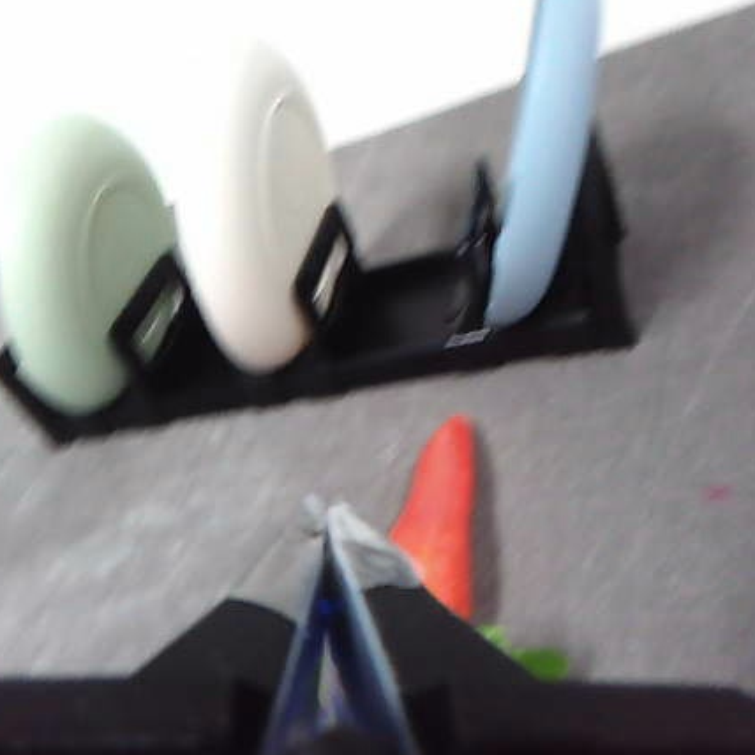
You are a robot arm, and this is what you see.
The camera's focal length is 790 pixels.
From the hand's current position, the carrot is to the right.
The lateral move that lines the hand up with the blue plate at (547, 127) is 4 inches right.
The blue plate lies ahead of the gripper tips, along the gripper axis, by 9 inches.
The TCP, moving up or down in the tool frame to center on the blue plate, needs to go 2 inches up.
